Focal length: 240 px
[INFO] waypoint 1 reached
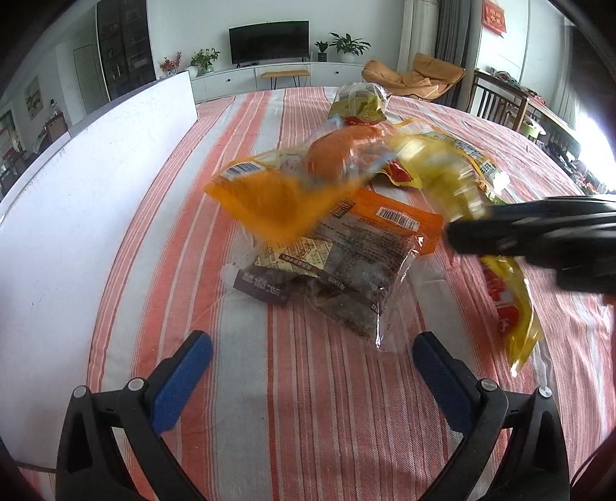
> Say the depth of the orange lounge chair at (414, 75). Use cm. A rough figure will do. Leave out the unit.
134
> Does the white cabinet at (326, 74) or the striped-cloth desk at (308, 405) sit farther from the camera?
white cabinet
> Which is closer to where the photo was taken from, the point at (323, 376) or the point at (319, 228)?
point at (323, 376)
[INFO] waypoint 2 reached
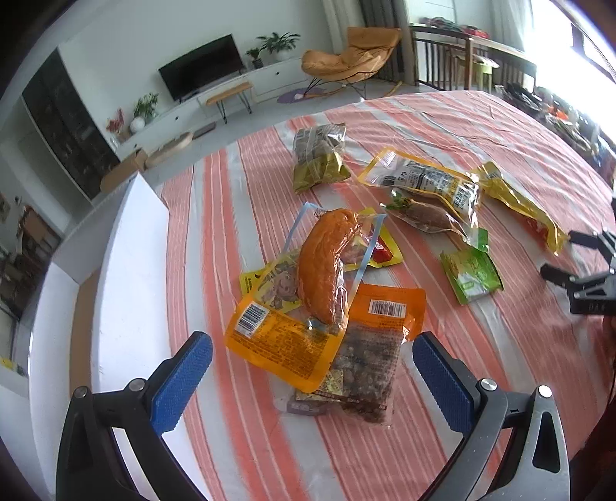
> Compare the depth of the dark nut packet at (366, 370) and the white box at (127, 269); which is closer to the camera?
dark nut packet
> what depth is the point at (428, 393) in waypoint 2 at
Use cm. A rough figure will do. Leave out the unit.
15
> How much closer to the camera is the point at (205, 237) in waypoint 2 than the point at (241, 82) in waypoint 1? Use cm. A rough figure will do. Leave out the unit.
162
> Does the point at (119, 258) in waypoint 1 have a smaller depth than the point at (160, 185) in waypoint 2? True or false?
True
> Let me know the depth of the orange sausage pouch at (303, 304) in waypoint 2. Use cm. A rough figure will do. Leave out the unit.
19
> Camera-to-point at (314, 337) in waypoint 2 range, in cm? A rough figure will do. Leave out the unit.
17
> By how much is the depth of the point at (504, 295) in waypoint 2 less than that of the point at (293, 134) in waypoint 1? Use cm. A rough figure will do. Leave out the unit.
8
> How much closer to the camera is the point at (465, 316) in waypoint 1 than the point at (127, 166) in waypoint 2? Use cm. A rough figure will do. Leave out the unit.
166
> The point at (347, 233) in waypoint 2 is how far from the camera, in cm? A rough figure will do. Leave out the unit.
21
